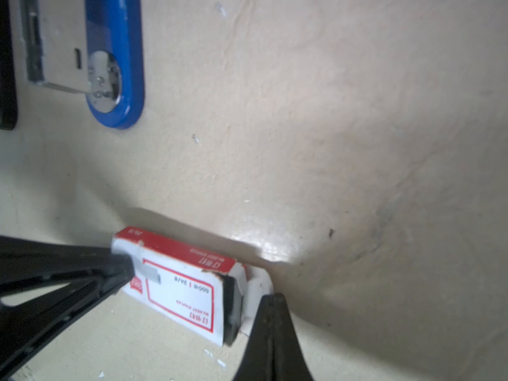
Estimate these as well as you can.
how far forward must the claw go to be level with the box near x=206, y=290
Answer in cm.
0.6 centimeters from the fingertips.
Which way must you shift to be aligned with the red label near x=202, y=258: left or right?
Left, that's it.
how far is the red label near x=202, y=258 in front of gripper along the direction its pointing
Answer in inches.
0.6 inches.
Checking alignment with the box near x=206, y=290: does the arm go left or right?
Left, judging by the image.
